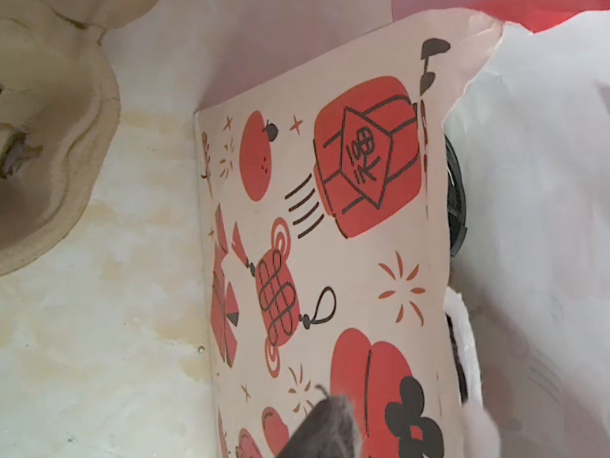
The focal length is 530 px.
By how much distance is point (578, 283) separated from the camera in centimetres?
24.8

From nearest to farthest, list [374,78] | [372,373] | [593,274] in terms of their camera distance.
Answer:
[374,78], [372,373], [593,274]

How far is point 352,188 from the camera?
19.0cm

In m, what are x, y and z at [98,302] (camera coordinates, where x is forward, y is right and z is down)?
(0.341, -0.100, 0.032)

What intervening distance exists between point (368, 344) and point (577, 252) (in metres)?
0.124

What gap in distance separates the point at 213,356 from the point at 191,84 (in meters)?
0.150

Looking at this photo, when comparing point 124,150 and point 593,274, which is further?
point 124,150

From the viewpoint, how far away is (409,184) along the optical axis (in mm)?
161

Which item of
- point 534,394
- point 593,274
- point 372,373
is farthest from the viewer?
point 534,394

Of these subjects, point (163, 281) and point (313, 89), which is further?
point (163, 281)

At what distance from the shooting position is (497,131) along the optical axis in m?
0.274

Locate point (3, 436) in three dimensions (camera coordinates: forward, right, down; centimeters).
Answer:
(33.0, -13.1, 8.5)

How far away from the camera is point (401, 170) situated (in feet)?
0.540

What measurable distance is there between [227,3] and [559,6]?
0.268m

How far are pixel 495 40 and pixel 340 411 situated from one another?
0.269 ft

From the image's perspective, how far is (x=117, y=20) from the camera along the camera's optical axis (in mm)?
283

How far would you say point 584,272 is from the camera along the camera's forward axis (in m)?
0.243

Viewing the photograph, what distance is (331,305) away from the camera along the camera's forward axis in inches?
8.31

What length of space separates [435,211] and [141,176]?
23.9cm

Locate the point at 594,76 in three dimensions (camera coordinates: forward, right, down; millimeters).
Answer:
(202, 124, -60)

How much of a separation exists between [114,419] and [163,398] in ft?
0.075

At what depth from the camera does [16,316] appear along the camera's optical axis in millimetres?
329

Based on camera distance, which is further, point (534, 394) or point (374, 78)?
point (534, 394)
